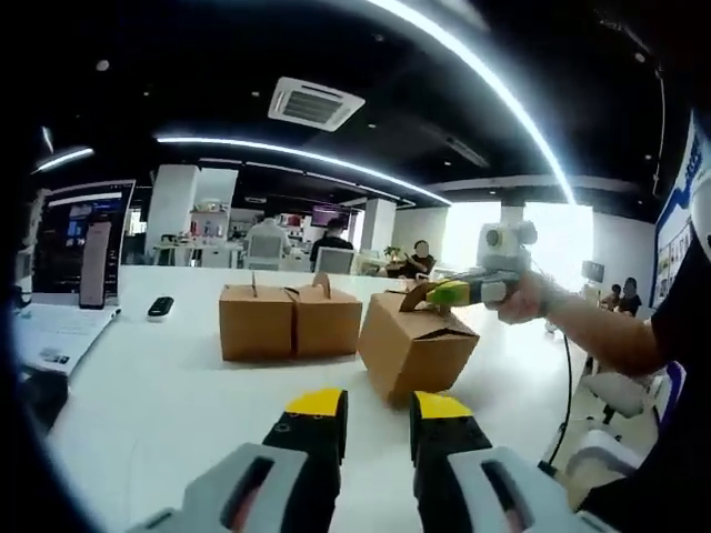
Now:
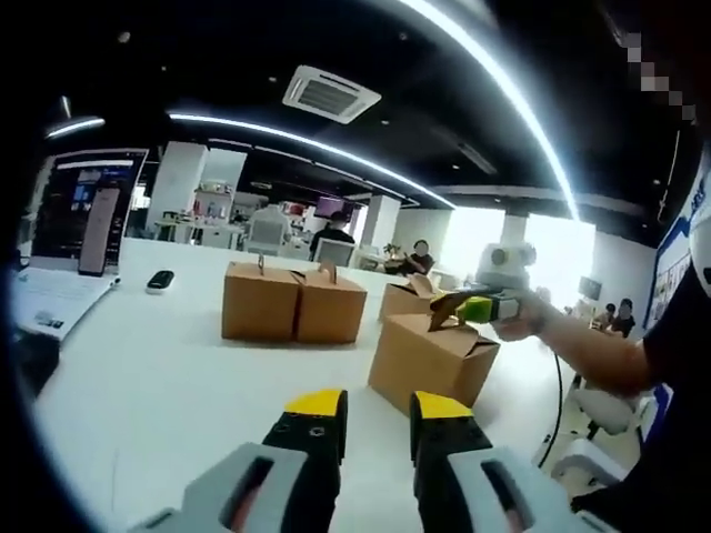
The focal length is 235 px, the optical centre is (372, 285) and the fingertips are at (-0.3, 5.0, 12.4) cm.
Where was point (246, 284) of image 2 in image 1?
[240, 307]
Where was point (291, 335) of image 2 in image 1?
[291, 352]
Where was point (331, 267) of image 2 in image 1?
[325, 280]
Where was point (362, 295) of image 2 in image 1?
[358, 306]
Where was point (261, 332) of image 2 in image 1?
[261, 351]
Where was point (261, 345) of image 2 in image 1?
[262, 365]
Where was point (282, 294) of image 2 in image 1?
[277, 313]
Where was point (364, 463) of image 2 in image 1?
[364, 463]
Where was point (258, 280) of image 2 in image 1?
[251, 302]
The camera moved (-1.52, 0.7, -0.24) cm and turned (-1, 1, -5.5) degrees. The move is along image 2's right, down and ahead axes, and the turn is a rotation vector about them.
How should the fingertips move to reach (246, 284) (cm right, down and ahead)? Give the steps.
Match in image 1: (240, 307)
Lens distortion: too large to triangulate
Estimated depth ≈ 24.8 cm
Right of the camera ≈ -15.0 cm
Down from the camera ≈ -0.1 cm
Offset = (right, down, depth) - fingertips = (-15.0, -0.1, 24.8) - (-0.3, 5.0, 12.4) = (-14.7, -5.1, 12.4) cm
Would the fingertips close on that exact spot? no
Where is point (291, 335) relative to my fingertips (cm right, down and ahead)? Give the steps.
Match in image 1: (291, 352)
Lens distortion: too large to triangulate
Estimated depth ≈ 29.7 cm
Right of the camera ≈ -10.9 cm
Down from the camera ≈ 6.7 cm
Offset = (right, down, depth) - fingertips = (-10.9, 6.7, 29.7) - (-0.3, 5.0, 12.4) = (-10.6, 1.7, 17.3) cm
Would the fingertips close on that exact spot? no
